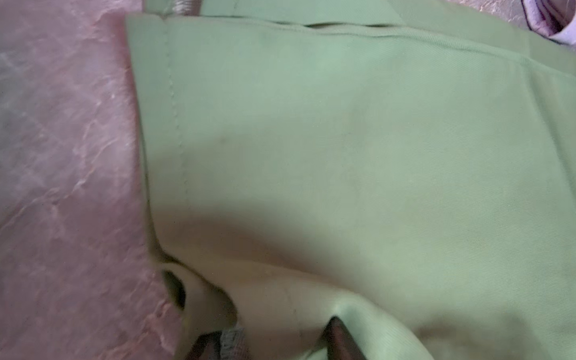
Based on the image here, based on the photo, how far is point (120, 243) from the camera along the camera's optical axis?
110 mm

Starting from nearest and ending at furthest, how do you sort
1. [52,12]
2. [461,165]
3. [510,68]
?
[52,12] → [461,165] → [510,68]

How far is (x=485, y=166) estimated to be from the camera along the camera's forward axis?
158 millimetres

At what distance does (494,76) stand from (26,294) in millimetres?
259

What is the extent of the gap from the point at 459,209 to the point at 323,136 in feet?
0.273

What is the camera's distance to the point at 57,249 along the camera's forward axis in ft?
0.336

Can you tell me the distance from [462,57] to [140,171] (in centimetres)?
18.7

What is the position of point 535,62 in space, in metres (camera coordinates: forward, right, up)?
(0.184, 0.161, 0.071)

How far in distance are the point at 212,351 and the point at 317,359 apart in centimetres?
3.4

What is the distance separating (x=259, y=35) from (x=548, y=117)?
0.189m

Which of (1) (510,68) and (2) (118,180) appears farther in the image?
(1) (510,68)

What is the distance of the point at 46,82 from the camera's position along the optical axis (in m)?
0.109

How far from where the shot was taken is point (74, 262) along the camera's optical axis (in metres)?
0.104

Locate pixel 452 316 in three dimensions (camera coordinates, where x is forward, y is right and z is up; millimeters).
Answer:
(133, 79, -61)

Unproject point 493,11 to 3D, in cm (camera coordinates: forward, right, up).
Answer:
(21.1, 15.4, 11.9)

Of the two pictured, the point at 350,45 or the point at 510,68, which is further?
the point at 510,68

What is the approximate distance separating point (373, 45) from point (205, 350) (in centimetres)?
14.5

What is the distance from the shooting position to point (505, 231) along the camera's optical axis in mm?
154

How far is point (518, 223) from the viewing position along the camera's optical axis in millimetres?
157

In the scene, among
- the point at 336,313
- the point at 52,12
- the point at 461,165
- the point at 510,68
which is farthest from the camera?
the point at 510,68

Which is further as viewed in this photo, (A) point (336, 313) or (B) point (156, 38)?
(B) point (156, 38)

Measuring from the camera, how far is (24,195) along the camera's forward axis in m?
0.101

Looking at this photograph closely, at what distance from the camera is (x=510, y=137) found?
16.8 cm
